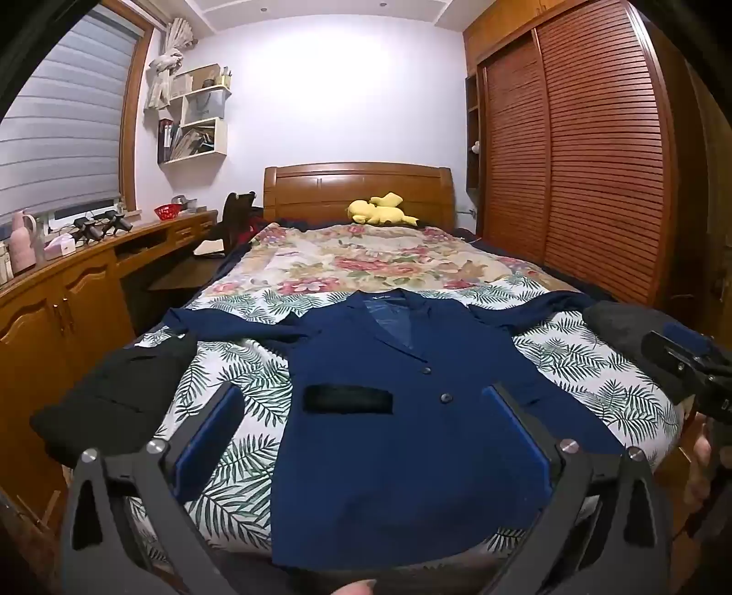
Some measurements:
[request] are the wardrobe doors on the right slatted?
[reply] yes, the wardrobe doors have horizontal slats.
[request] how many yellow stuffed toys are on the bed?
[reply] just one
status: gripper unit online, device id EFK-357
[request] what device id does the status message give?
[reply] the device id is EFK-357.
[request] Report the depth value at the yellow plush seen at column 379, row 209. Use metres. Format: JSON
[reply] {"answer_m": 1.86}
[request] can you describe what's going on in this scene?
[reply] it's a bedroom with a navy jacket spread out on a bed, and dark folded cloth items lie on either side of it. there's a wooden headboard at the back, a louvered wardrobe on the right and a long wooden desk and cabinet under the window on the left. gripper jaws show at the bottom of the view.
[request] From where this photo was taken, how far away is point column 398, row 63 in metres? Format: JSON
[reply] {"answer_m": 1.66}
